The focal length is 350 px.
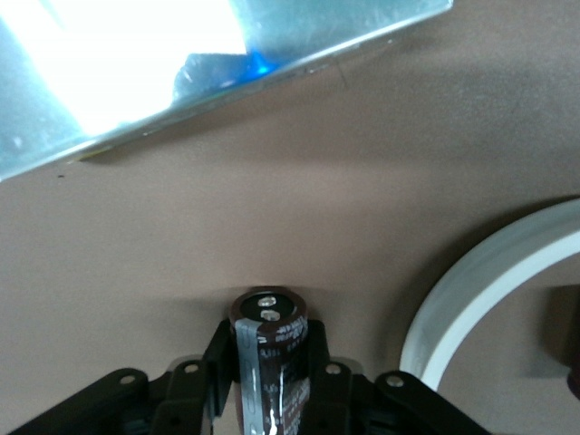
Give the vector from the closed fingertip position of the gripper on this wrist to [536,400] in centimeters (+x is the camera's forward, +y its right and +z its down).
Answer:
(0.3, 12.7, 2.4)

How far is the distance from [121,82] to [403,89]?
3.57 inches

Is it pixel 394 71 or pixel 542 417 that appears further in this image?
pixel 542 417

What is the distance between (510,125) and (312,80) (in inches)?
2.92

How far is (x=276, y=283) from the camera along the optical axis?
0.150 metres

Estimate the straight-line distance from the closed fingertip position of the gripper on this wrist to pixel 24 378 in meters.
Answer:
0.121

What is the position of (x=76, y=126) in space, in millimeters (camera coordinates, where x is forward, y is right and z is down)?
(93, -58, -25)

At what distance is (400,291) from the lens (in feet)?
0.491

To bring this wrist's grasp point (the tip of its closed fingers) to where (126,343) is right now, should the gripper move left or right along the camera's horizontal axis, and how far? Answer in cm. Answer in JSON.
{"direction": "left", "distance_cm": 6.7}

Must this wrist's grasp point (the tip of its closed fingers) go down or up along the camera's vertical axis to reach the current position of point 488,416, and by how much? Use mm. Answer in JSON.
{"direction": "down", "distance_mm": 34}

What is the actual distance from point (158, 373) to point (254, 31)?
15.5 centimetres

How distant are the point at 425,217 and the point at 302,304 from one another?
2.36 inches

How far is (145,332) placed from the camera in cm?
16.0

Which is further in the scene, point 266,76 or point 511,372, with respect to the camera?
point 511,372

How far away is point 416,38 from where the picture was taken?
0.389ft

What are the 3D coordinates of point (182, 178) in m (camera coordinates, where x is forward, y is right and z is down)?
(0.136, -0.043, -0.017)

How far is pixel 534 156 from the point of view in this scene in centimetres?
13.0

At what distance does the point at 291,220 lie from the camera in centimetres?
14.1

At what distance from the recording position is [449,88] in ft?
0.405

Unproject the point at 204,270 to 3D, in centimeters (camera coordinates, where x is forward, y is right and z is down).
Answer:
(14.9, -3.8, 2.1)

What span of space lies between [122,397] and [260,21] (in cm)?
11.1

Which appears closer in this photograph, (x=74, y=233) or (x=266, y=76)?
(x=266, y=76)

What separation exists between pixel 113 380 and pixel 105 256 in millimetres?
58

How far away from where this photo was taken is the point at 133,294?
0.153 m

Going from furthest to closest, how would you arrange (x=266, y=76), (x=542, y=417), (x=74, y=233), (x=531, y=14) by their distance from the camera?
(x=542, y=417) > (x=74, y=233) > (x=531, y=14) > (x=266, y=76)

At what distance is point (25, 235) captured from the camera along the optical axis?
146mm

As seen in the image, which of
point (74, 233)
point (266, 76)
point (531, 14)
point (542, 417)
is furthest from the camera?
point (542, 417)
